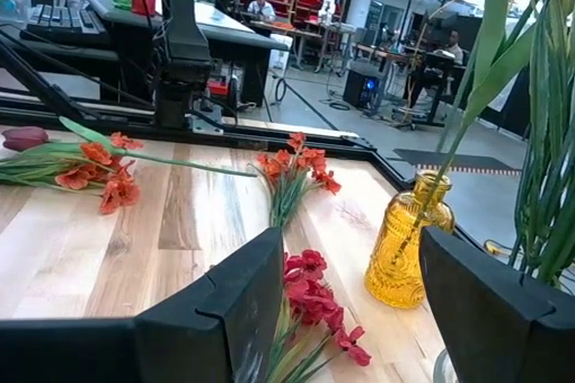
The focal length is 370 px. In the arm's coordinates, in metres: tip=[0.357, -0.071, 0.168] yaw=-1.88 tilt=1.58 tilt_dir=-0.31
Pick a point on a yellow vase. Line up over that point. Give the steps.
Yellow vase: at (395, 283)
Going straight down, the gripper lands: below the image
Offset right in the image ≈ 0.091 m
Offset up in the image ≈ 0.197 m
Image right, in the arm's axes = (cos(yaw), sin(yaw)) = (cos(-1.88), sin(-1.88)) = (-0.304, -0.953)
Image up, in the arm's axes = (-sin(yaw), cos(yaw)) = (0.953, -0.304)
Move = offset right × image right + offset up × image up = 0.091 × (-0.304, -0.953) + 0.197 × (0.953, -0.304) = (0.160, -0.147) m
New position = tip + move = (0.357, -0.071) + (0.160, -0.147) = (0.517, -0.218) m
Distance to move = √(0.160² + (-0.147)²) = 0.217 m
Lined up before the move (within 0.02 m)? 0.217 ≥ 0.02, so no
